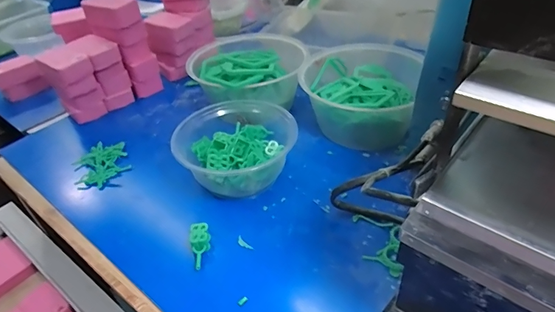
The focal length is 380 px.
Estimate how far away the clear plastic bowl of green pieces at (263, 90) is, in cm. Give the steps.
Edge pixels: (185, 63), (297, 73)
Real size ≈ 16.2 cm
Size in the image = √((297 - 185)² + (73 - 63)²) = 112 px
Depth = focal length · real size / size in the image = 380 · 16.2 / 112 = 55.0 cm
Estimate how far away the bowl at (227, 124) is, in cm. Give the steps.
Edge pixels: (170, 139), (297, 139)
Real size ≈ 14.9 cm
Size in the image = 297 - 170 = 127 px
Depth = focal length · real size / size in the image = 380 · 14.9 / 127 = 44.6 cm
